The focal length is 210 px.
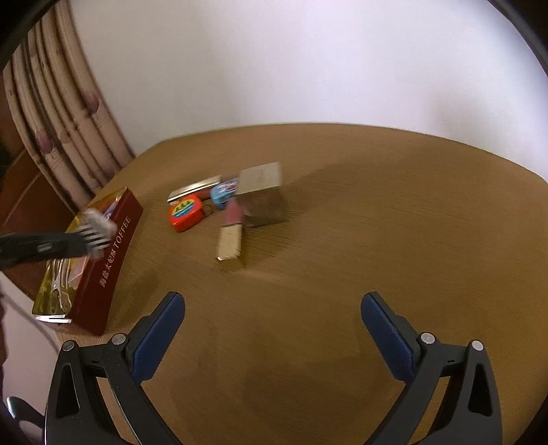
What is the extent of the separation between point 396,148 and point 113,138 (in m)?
1.079

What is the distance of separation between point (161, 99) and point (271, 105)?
0.386 m

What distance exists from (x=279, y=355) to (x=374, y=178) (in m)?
0.201

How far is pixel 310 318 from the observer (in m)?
0.135

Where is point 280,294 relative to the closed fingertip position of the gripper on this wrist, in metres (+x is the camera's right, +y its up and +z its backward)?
(0.005, -0.011, -0.025)

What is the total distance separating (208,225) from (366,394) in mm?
216

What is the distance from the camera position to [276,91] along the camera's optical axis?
1.170 ft

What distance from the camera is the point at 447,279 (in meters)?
0.118

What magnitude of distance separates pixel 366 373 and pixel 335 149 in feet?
0.887

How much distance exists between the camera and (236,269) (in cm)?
17.8

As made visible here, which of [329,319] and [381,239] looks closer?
[329,319]

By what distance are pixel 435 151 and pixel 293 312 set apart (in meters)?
0.294

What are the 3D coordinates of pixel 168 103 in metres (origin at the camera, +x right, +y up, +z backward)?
(-0.316, 0.390, -0.494)

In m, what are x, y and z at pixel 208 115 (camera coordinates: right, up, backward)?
(-0.172, 0.310, -0.480)

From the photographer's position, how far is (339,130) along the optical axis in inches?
12.36

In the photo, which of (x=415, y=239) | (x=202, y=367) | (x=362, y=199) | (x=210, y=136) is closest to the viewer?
(x=202, y=367)

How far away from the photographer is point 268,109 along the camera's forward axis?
0.400 metres

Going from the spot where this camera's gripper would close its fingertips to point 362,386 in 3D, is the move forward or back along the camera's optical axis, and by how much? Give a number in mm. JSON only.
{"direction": "back", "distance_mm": 36}

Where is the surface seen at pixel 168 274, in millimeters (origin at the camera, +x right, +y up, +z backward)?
(-106, -44, -192)

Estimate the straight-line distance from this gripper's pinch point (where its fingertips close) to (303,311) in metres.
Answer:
0.030

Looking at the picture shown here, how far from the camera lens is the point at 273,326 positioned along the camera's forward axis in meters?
0.137

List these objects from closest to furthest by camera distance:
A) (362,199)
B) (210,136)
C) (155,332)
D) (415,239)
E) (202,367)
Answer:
1. (155,332)
2. (202,367)
3. (415,239)
4. (362,199)
5. (210,136)

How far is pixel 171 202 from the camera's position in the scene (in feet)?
0.858

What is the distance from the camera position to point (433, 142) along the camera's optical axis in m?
0.238

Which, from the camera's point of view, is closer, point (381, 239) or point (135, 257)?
point (381, 239)

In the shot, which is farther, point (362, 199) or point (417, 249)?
point (362, 199)

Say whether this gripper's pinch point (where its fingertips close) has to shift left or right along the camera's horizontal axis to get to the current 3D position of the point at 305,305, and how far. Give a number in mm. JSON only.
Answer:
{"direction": "right", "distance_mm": 22}
